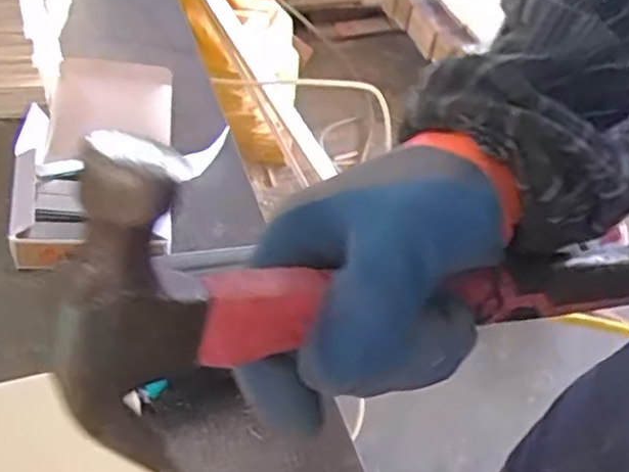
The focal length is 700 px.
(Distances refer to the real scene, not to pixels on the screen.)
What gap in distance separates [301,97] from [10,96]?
1.39 m

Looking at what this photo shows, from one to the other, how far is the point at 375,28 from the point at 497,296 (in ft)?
7.72

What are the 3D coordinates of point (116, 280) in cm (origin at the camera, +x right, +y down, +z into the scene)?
(-5.6, 1.3, 19.8)

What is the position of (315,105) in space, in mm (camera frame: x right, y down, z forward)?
(3, -384, 2061)

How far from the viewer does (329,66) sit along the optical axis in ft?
7.62

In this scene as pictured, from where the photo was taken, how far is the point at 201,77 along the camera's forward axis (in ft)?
2.65

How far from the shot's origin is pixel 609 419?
1.806ft

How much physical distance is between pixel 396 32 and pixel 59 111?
80.36 inches

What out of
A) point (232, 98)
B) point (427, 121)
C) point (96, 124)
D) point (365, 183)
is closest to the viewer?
point (365, 183)

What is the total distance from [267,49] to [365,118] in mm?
534

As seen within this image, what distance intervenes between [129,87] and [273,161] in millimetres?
1182

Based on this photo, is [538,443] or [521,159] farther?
[538,443]

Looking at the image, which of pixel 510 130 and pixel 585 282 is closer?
pixel 510 130

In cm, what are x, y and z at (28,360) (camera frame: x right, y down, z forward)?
(-20.4, 8.8, 49.6)

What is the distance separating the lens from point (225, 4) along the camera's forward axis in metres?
1.59

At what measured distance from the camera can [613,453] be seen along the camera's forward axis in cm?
52.6

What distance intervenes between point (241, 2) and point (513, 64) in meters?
1.45

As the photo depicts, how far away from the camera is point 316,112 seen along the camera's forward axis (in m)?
2.06

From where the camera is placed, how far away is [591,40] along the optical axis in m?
0.30

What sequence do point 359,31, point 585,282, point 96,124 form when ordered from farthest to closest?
1. point 359,31
2. point 96,124
3. point 585,282

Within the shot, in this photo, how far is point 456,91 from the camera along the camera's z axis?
0.30 m

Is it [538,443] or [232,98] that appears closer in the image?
[538,443]

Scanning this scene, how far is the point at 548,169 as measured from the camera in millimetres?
284
